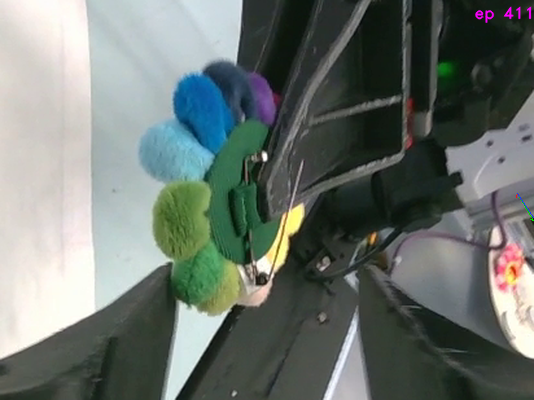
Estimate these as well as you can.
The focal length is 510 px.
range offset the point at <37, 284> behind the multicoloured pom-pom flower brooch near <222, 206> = 18.1 cm
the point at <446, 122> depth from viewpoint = 30.7 cm
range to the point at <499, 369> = 7.4 cm
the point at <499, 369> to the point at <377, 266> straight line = 53.8 cm
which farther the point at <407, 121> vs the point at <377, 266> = the point at <377, 266>
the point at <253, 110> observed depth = 14.9 cm
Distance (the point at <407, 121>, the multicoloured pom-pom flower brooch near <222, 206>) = 10.2 cm
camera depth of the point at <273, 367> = 43.0 cm
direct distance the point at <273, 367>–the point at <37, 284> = 20.8 cm
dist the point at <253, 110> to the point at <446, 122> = 19.5 cm
